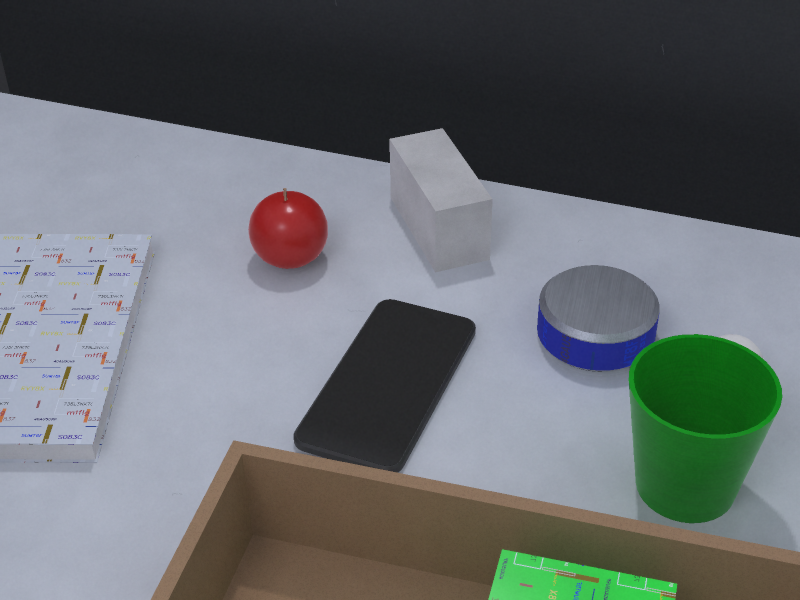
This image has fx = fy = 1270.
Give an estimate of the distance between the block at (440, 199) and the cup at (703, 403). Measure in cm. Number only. 26.1
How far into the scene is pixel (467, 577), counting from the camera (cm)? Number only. 75.2
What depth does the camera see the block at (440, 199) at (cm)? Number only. 95.9
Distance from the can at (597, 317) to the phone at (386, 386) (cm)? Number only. 15.5
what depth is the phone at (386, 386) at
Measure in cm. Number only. 87.5
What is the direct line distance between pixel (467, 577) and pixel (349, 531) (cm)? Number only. 7.5
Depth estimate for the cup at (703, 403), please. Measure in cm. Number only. 81.1
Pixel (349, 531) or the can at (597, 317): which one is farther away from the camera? can at (597, 317)
